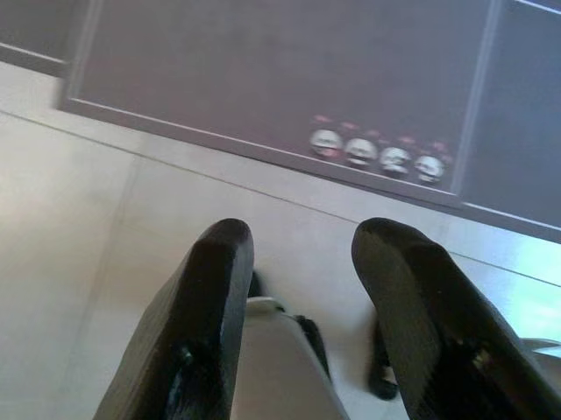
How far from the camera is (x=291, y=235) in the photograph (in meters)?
0.646

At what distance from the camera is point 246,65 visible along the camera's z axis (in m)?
0.642

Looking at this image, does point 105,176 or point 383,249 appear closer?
point 383,249

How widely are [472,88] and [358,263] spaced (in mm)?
695

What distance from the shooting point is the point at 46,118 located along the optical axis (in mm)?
631

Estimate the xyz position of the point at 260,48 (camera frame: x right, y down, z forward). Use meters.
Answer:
(-0.041, -0.293, 0.643)

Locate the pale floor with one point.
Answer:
[79, 227]

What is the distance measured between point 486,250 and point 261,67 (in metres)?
0.538

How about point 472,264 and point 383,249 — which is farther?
point 472,264

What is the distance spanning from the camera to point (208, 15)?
64.1 centimetres

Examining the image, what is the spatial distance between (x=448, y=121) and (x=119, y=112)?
23.56 inches

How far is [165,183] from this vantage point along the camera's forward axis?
63.9 cm

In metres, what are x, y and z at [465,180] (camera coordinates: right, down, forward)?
(0.340, -0.056, 0.662)

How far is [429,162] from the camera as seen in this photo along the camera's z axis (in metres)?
0.654

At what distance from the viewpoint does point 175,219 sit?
2.097ft

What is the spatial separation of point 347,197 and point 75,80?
53.0cm

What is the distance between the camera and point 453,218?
665 mm

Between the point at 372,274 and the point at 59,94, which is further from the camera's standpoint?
the point at 59,94
